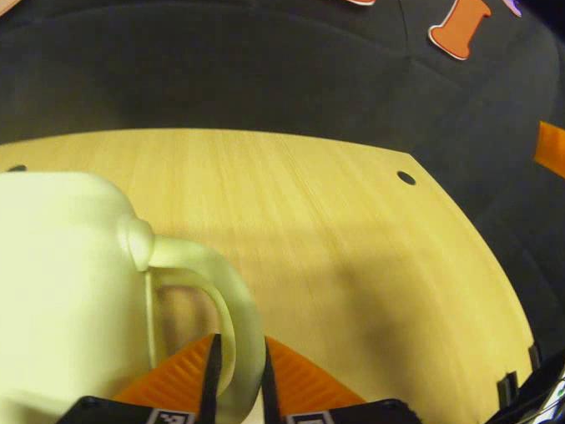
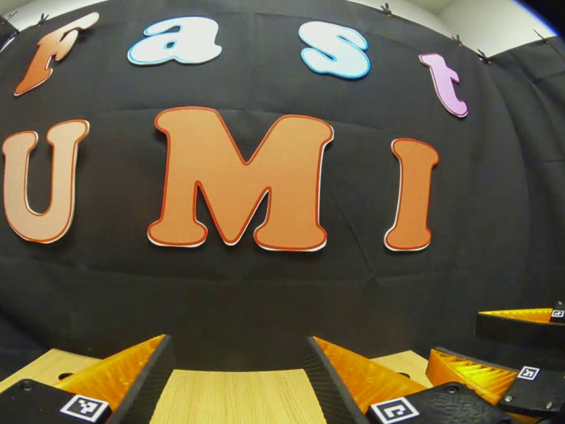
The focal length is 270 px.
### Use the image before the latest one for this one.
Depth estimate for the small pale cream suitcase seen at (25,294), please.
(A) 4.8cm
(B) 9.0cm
(B) 9.0cm

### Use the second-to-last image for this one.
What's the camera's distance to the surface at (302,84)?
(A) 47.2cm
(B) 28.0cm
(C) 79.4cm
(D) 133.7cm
(A) 47.2cm

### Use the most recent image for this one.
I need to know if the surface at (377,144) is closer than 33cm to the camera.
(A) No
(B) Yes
(A) No

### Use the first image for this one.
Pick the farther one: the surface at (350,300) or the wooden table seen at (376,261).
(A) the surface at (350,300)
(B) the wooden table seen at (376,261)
(B) the wooden table seen at (376,261)

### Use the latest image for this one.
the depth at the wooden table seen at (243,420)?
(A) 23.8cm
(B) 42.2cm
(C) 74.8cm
(B) 42.2cm

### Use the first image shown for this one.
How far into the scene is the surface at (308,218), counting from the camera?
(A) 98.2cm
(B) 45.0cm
(B) 45.0cm

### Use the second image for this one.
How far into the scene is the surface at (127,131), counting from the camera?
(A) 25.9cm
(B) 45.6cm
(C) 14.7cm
(B) 45.6cm

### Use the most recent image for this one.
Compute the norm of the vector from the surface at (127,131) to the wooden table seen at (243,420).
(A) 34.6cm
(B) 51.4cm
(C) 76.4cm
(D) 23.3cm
(C) 76.4cm

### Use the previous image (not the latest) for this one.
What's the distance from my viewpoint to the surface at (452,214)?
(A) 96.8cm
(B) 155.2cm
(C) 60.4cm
(C) 60.4cm

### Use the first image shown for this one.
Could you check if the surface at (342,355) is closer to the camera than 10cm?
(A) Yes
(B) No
(B) No

